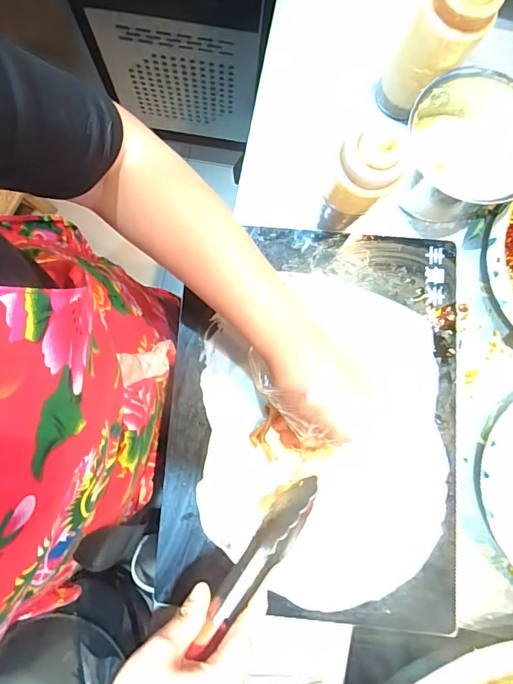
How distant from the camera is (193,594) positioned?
1.183 feet

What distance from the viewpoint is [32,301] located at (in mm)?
197

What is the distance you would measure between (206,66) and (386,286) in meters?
0.68

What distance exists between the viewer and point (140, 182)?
30.4cm

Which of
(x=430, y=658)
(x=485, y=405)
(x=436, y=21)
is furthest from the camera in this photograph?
(x=485, y=405)

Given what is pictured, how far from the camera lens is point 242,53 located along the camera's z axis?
32.97 inches

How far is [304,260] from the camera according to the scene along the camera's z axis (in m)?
0.51

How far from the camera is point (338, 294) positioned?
19.95 inches

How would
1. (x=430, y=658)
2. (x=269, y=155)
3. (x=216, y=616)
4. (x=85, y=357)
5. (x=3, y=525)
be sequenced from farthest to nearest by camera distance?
(x=269, y=155) > (x=430, y=658) > (x=216, y=616) > (x=85, y=357) > (x=3, y=525)

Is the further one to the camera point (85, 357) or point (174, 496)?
point (174, 496)

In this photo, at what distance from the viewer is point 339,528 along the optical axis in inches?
19.50

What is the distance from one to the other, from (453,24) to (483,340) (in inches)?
12.85

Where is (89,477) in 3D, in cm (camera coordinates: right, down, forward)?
(-10.2, 8.1, 27.5)

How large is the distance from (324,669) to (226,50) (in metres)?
0.97

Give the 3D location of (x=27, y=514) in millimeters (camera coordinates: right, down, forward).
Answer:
(-105, 78, 206)

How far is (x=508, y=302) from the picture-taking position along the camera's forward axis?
0.50 meters

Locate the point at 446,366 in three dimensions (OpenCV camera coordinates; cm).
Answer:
(20.1, 2.3, 51.1)

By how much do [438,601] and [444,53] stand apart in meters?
0.54

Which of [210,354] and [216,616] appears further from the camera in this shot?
[210,354]

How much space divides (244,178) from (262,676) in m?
0.58

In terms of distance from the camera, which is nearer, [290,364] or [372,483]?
[290,364]

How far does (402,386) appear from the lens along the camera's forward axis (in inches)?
19.75

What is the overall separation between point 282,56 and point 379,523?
0.59 m
